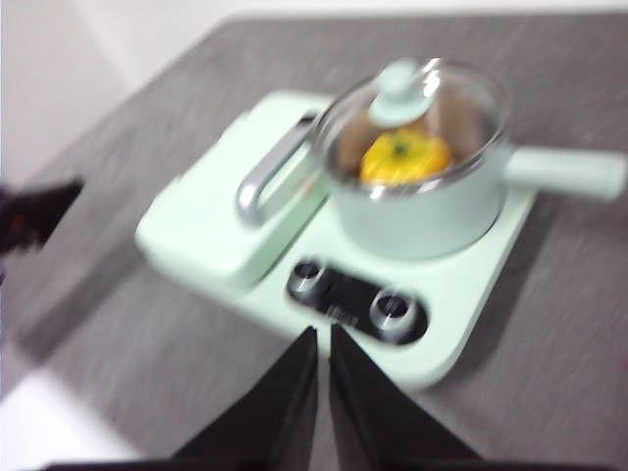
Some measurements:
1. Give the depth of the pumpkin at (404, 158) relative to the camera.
~14.7 in
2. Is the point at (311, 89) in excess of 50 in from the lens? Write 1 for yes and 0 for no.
0
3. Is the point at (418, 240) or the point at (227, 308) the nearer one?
The point at (418, 240)
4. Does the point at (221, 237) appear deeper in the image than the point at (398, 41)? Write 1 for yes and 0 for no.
0
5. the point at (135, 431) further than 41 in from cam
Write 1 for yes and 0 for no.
0
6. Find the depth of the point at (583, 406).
~12.7 in
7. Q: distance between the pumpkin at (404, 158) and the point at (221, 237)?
~7.3 in
